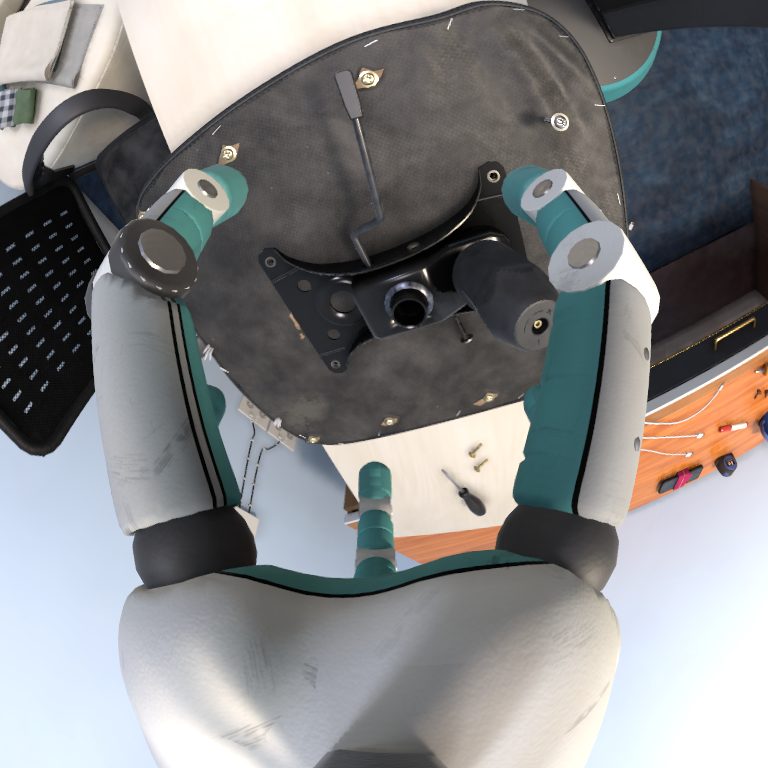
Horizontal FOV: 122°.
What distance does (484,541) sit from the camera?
3.486 feet

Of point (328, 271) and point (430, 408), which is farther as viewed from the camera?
point (430, 408)

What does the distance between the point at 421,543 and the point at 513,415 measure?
25.69 inches

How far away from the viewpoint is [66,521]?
22.97 inches

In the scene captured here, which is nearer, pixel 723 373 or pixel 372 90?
pixel 372 90

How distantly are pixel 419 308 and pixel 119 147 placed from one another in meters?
0.739

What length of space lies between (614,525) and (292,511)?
4.482 feet

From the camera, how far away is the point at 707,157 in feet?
2.306

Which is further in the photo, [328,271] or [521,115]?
[328,271]

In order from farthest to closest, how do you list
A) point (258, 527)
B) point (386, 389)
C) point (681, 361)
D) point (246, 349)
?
point (258, 527), point (681, 361), point (386, 389), point (246, 349)

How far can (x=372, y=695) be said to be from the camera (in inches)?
1.03

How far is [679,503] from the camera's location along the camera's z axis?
867 millimetres

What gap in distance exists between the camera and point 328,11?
22.0cm

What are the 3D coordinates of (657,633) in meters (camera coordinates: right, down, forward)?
(0.813, 0.742, 0.664)

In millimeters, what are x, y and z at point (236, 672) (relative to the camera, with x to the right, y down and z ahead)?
(-15, 30, 26)

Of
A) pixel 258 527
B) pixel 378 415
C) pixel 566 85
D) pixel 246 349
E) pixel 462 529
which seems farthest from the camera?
pixel 258 527

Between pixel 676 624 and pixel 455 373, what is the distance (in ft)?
3.526

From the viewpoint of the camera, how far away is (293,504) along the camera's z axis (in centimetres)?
129.1

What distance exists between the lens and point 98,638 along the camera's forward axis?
50.3cm

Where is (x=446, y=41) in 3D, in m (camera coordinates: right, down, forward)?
(0.053, -0.293, 0.205)

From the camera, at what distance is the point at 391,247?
35.1 cm

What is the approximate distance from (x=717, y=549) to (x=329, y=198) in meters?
1.341

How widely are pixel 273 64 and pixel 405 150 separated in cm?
18.4
